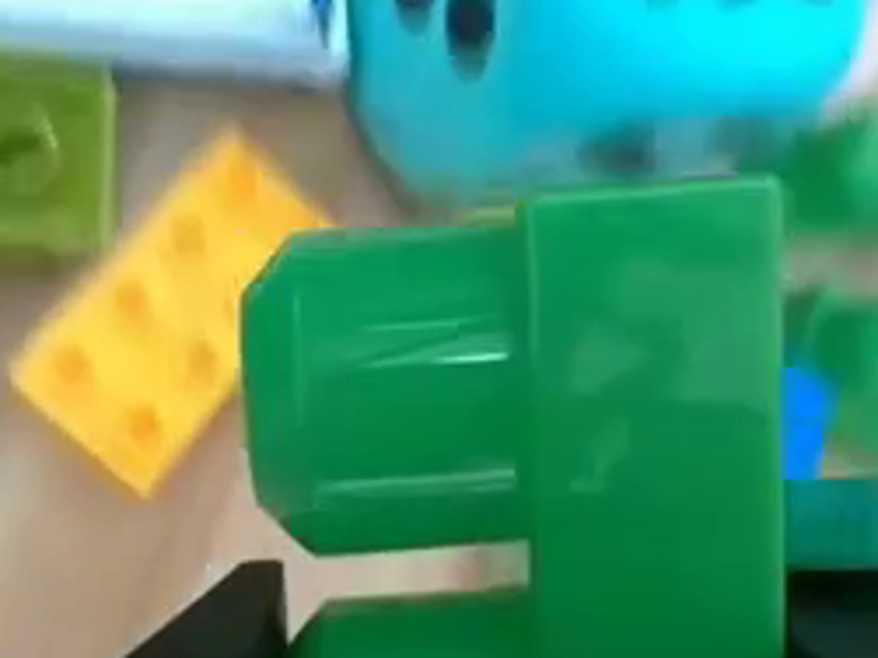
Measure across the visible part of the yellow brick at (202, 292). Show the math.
Real span: about 6.4 cm
Opposite edges: (72, 435), (296, 190)
Span in pixels = sqrt((296 - 72)^2 + (435 - 190)^2) = 332 px
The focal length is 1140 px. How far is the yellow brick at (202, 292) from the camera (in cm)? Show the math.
Depth = focal length * real span / span in pixels = 1140 * 6.4 / 332 = 22.0 cm
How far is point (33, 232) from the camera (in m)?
0.20
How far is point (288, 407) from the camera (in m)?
0.08
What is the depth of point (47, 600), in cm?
21.2
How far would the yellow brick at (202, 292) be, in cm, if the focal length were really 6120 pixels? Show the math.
Depth = focal length * real span / span in pixels = 6120 * 6.4 / 332 = 118.0 cm
